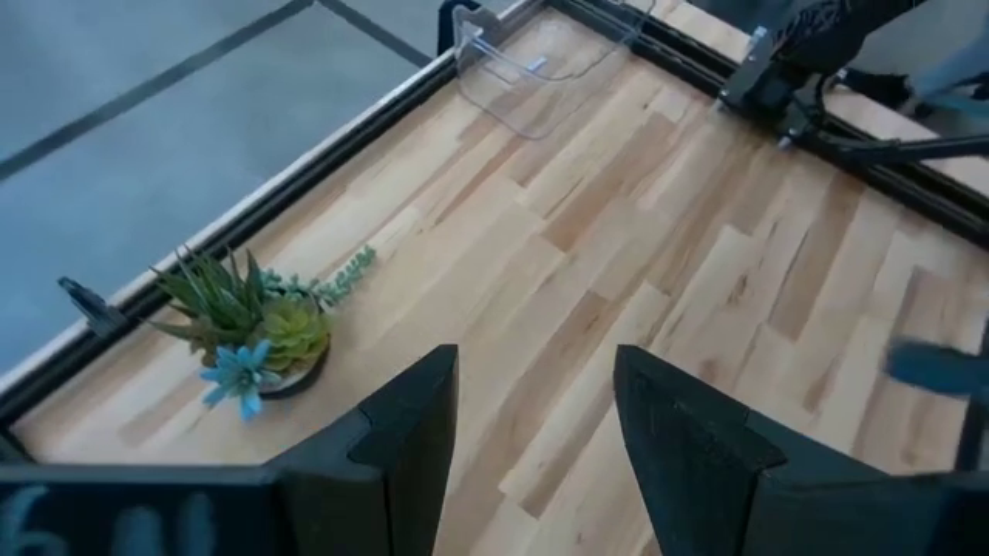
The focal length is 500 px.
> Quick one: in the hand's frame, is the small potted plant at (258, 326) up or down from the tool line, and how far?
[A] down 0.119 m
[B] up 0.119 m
A
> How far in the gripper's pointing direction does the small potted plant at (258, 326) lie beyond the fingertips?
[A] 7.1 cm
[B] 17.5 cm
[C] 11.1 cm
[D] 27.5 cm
D
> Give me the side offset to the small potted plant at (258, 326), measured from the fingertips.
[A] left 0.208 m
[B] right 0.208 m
A
